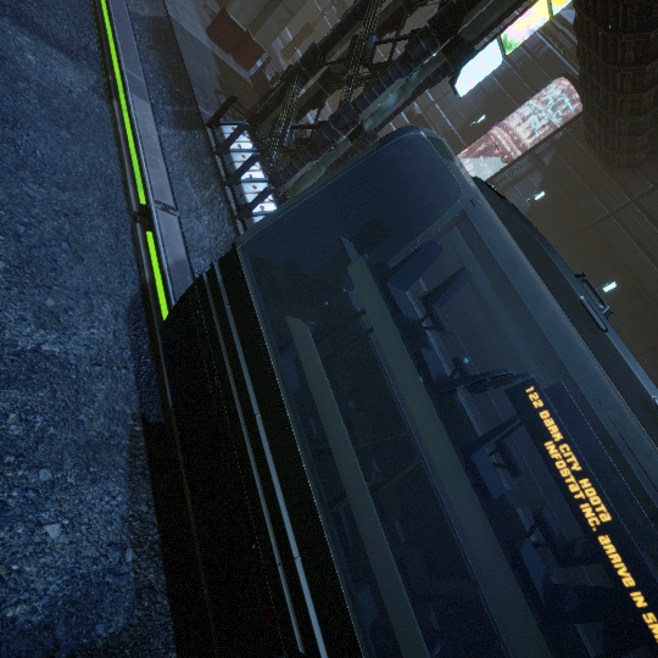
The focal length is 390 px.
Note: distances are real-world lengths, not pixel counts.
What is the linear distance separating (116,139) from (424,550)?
11.0 metres

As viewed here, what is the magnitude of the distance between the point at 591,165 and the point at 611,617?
20854mm

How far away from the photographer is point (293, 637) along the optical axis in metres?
3.87

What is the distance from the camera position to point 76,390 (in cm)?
602

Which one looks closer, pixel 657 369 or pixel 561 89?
pixel 657 369

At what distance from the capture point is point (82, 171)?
27.1 ft

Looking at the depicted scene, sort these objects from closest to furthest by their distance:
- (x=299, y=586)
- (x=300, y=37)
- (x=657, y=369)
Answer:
1. (x=299, y=586)
2. (x=657, y=369)
3. (x=300, y=37)

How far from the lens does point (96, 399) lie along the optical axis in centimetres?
618

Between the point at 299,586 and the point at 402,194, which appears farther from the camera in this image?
the point at 402,194

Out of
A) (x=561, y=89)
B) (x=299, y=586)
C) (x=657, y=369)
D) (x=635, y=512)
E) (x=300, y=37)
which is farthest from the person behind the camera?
(x=300, y=37)

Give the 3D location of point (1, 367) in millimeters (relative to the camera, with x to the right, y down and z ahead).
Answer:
(-4394, 500, 5446)

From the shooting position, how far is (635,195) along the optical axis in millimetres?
16751

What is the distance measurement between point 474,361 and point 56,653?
19086mm

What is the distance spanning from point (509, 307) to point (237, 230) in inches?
592

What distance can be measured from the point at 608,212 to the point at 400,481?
18062mm

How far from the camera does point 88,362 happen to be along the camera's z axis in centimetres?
636

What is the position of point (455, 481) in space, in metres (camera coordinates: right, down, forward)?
(1.09, 1.31, 3.38)

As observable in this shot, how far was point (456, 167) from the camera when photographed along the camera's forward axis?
20.5 m

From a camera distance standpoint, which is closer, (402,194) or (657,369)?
(402,194)

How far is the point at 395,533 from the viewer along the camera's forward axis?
5.85 metres

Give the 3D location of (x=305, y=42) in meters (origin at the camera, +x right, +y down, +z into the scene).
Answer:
(-1.91, -23.67, 31.12)

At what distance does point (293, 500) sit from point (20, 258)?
230 inches

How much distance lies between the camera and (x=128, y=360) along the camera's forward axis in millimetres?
6915
